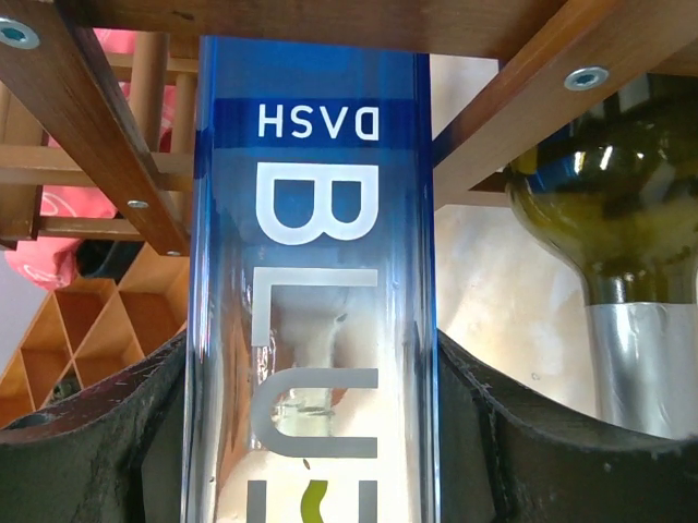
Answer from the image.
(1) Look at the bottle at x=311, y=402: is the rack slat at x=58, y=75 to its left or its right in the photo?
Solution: left
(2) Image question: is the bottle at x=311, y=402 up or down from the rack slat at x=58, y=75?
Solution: down
